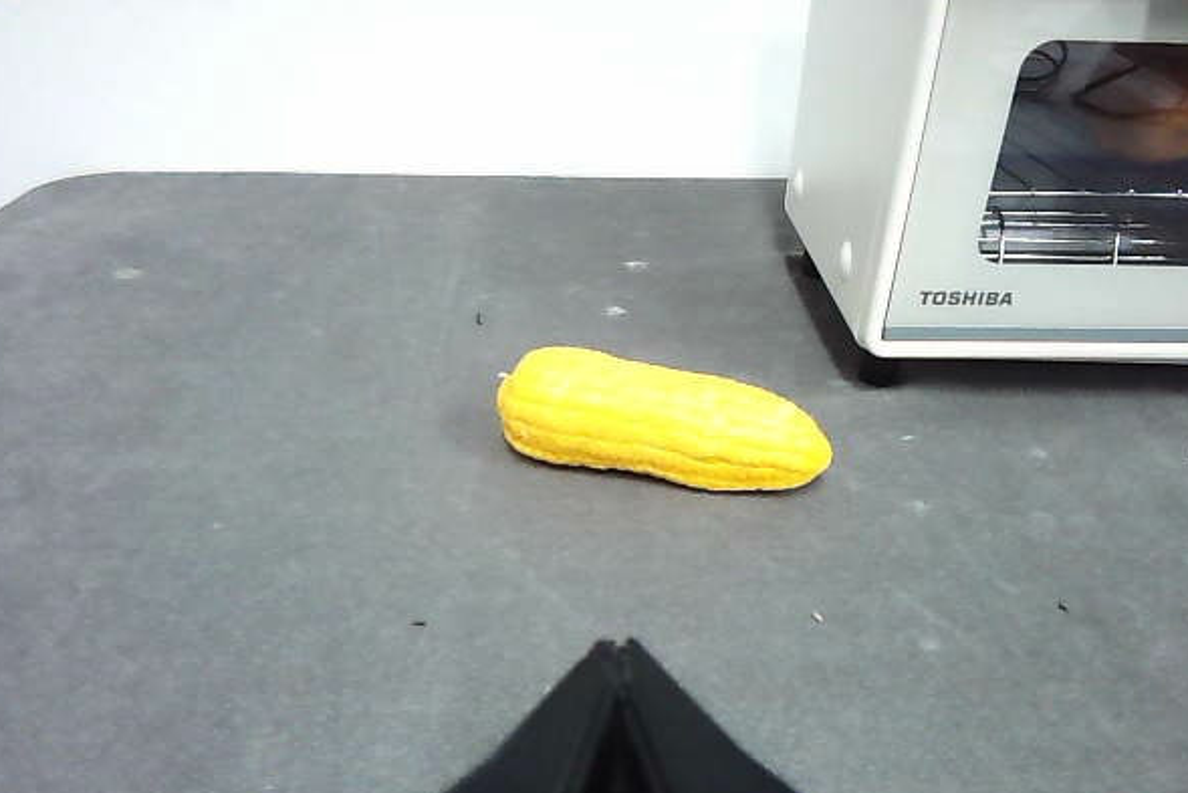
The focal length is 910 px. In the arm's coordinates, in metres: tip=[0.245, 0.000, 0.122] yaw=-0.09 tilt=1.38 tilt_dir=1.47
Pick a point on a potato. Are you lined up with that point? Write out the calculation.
Potato: at (1180, 120)
Where the gripper would land if lowered vertically: below the picture
Offset right in the picture ≈ 0.222 m
Offset up in the picture ≈ 0.294 m
Picture right, in the arm's axes = (cos(yaw), sin(yaw)) = (cos(-0.09), sin(-0.09)) = (0.996, -0.090)
Picture up, in the arm's axes = (-sin(yaw), cos(yaw)) = (0.090, 0.996)
Move = offset right × picture right + offset up × picture up = 0.222 × (0.996, -0.090) + 0.294 × (0.090, 0.996) = (0.248, 0.273) m
New position = tip + move = (0.245, 0.000) + (0.248, 0.273) = (0.493, 0.273) m
Length of the move = √(0.248² + 0.273²) = 0.369 m
Lined up (within 0.02 m)? 0.369 ≥ 0.02, so no
